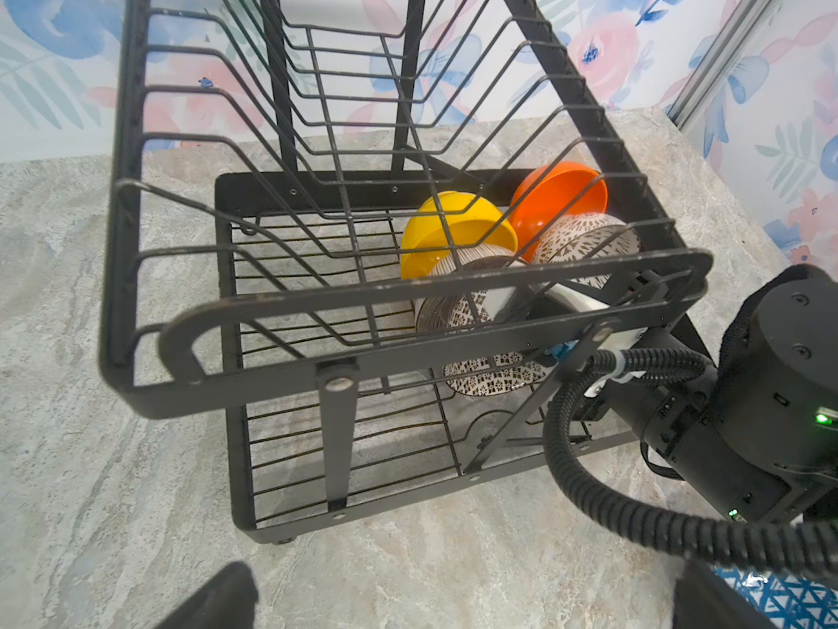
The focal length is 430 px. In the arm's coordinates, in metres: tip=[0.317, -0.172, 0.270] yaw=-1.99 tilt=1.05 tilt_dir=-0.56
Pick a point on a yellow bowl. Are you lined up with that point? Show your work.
Yellow bowl: at (477, 216)
Spot straight below the gripper: (375, 619)
Offset right in the picture ~ 0.048 m
Offset up in the picture ~ 0.263 m
Picture right, in the arm's axes = (cos(yaw), sin(yaw)) = (cos(-1.99), sin(-1.99)) = (-0.407, -0.913)
Picture up, in the arm's axes = (-sin(yaw), cos(yaw)) = (0.913, -0.407)
Move = offset right * picture right + offset up * picture up = 0.048 * (-0.407, -0.913) + 0.263 * (0.913, -0.407) = (0.221, -0.151) m
Goal = tip + move = (0.317, -0.172) + (0.221, -0.151) = (0.538, -0.323) m
Distance to move = sqrt(0.221**2 + (-0.151)**2) = 0.268 m
Lined up (within 0.02 m)? 0.268 >= 0.02, so no
